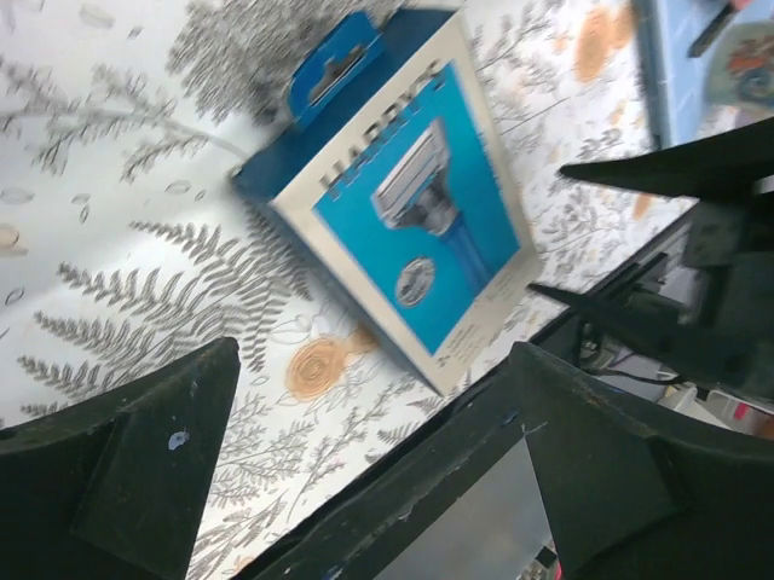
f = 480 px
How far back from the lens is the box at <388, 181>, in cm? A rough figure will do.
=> 21 cm.
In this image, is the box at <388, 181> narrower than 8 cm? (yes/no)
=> No.
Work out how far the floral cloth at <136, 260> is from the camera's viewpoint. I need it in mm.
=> 184 mm.
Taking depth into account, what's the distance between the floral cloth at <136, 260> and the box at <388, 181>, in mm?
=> 108 mm.
